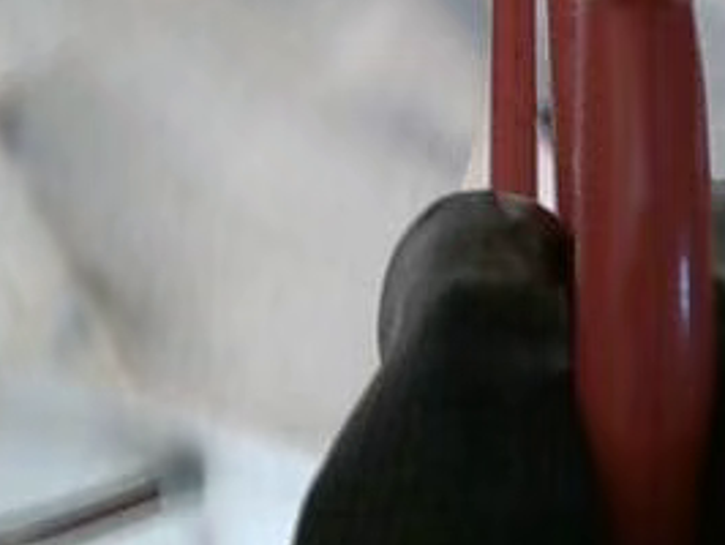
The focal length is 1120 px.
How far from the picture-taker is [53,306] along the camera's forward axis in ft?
2.478

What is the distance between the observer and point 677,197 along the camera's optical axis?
61 mm

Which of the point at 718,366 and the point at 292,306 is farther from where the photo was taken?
the point at 292,306

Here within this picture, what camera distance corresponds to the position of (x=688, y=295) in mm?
61

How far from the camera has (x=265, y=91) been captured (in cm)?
66.5

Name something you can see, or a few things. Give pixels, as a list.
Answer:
- red hanger (639, 143)

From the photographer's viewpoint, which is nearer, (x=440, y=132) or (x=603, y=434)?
(x=603, y=434)

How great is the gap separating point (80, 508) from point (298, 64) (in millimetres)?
320

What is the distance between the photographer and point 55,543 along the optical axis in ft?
2.453

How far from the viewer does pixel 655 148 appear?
0.202 feet

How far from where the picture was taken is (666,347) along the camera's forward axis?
6.0cm

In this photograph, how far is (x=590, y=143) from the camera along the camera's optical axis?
0.208 feet

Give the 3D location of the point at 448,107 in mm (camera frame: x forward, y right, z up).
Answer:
(629, 50, 95)

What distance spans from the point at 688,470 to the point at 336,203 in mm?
609

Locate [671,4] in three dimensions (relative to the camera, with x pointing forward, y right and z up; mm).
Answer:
(63, 18, 16)

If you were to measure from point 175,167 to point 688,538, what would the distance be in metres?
0.656
